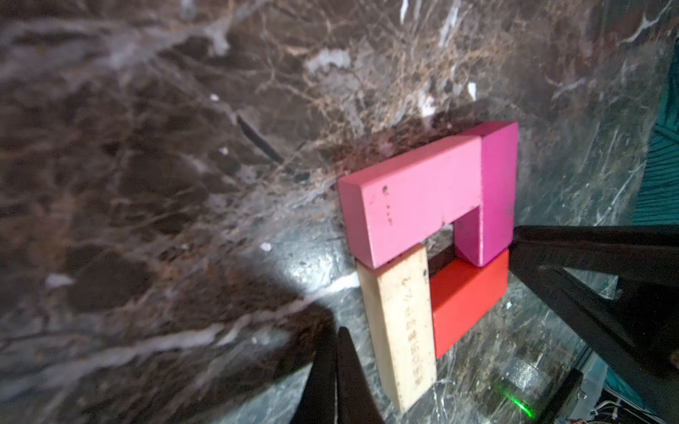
Between the red block near (465,287) and the slanted tan block near (394,287), the end effector is closest to the slanted tan block.
The distance from the fingertips to the pink block near (408,195) is 6 cm.
